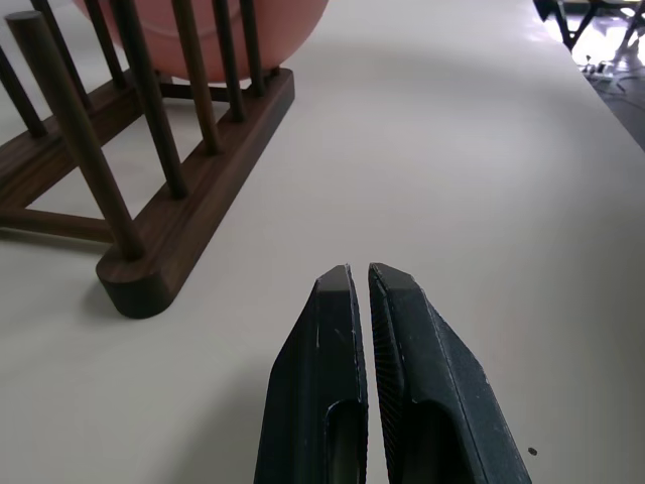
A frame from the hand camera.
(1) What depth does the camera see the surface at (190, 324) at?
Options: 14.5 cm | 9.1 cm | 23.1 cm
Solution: 14.5 cm
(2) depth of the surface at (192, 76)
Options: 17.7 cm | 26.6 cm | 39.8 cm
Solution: 17.7 cm
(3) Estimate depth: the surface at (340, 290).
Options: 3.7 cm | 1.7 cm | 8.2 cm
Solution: 8.2 cm
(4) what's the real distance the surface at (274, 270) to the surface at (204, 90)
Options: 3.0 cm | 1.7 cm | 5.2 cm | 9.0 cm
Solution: 9.0 cm
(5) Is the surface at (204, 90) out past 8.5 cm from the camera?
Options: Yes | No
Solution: Yes
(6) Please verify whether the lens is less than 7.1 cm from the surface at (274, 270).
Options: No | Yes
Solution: No
